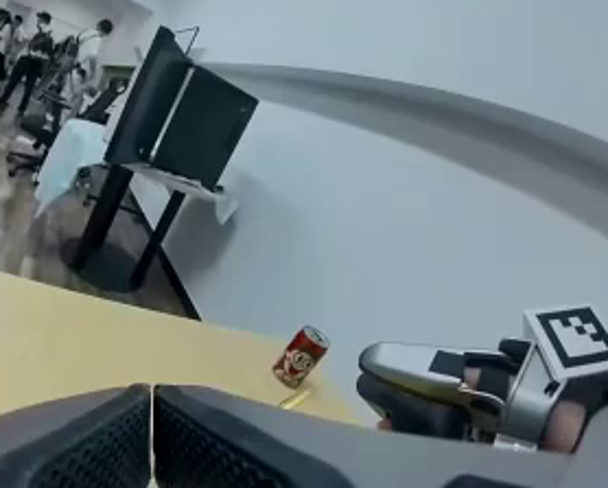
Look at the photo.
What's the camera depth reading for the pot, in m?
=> not in the image
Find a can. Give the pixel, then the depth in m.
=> (298, 357), 0.51 m
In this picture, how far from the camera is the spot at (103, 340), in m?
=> 0.35
